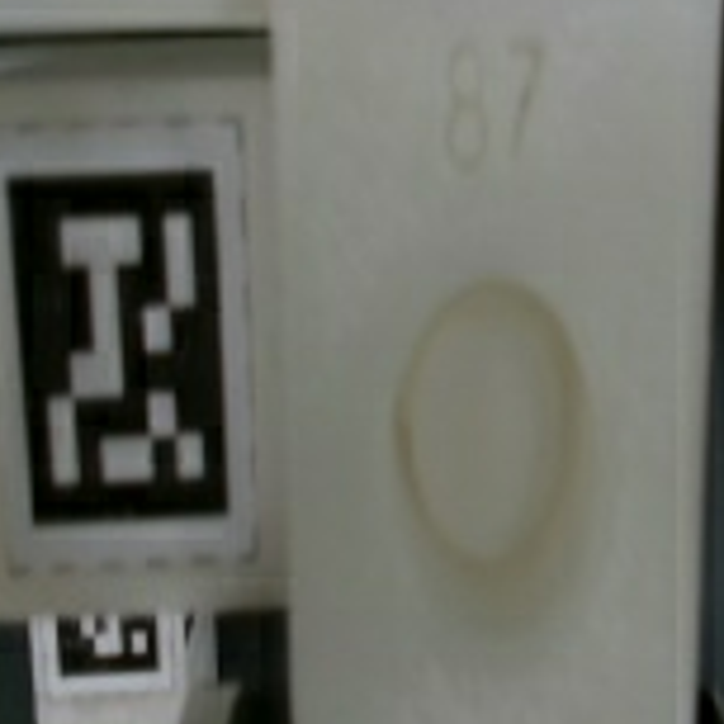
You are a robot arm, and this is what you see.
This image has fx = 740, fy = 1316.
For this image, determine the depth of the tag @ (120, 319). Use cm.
8.2 cm
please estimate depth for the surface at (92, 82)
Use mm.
79 mm
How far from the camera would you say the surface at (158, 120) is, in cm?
7.9 cm
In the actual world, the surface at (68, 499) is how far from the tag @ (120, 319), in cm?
1.3 cm
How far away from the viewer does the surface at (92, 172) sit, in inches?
3.1 in
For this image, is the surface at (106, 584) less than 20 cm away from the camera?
yes
